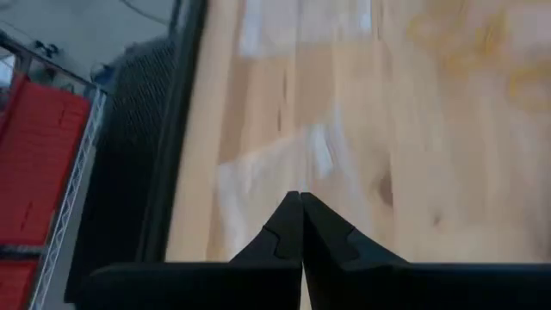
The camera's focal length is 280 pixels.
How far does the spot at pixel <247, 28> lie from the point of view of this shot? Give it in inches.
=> 13.9 inches.
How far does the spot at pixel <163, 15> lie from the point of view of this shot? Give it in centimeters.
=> 180.0 centimeters.
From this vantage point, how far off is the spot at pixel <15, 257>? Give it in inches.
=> 33.6 inches.
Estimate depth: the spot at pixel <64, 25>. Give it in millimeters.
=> 2380 millimeters.
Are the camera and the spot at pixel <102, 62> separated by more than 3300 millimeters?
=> No.
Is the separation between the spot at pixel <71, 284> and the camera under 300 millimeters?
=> No.
